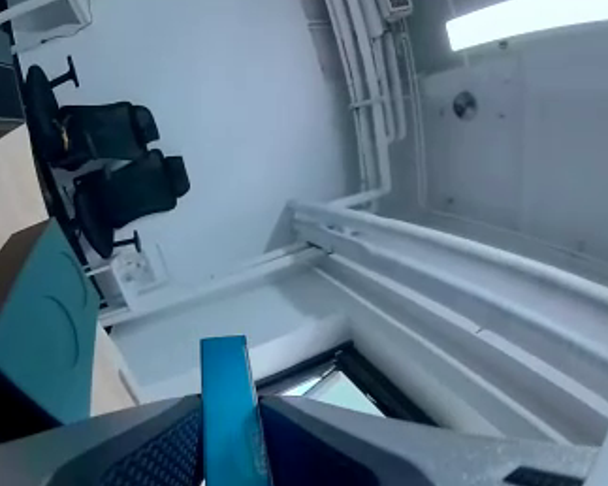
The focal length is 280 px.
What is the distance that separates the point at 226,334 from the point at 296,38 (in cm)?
264.5

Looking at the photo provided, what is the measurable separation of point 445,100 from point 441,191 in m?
0.805

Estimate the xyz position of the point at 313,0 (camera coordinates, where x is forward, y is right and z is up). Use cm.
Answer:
(237.8, 20.9, 235.7)

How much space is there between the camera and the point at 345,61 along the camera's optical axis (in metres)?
2.383

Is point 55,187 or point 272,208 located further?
point 272,208

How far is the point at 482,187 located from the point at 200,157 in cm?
234.3

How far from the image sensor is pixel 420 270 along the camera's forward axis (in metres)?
1.489

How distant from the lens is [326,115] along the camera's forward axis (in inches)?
107.23

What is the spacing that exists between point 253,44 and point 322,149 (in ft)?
3.826

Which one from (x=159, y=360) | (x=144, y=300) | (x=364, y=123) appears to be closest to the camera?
(x=159, y=360)

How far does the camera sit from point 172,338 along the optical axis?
1.825 metres

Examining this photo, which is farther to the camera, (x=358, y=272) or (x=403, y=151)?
(x=403, y=151)

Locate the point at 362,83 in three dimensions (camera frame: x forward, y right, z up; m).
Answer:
(2.432, 0.563, 1.412)

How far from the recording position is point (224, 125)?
226.9 cm

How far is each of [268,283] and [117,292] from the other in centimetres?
134.3

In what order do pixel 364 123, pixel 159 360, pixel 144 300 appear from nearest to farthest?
pixel 159 360 < pixel 144 300 < pixel 364 123

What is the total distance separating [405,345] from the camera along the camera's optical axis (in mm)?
1492

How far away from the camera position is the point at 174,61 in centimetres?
193.1

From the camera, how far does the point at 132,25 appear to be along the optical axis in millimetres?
1689

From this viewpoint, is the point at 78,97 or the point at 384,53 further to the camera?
the point at 384,53

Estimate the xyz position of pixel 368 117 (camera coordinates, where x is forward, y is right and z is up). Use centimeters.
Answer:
(253.9, 60.7, 113.0)

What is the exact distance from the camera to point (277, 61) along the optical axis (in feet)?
7.736

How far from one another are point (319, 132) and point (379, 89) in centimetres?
68.3
